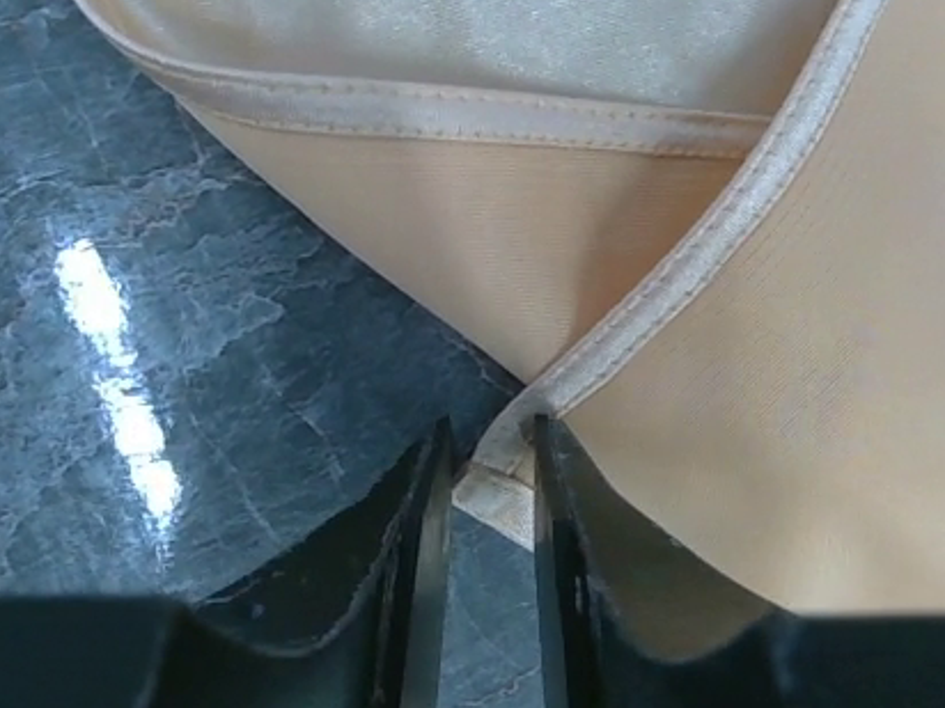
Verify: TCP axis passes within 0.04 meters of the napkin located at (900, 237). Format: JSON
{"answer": false}
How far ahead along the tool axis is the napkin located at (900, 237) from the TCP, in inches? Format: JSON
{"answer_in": 1.2}
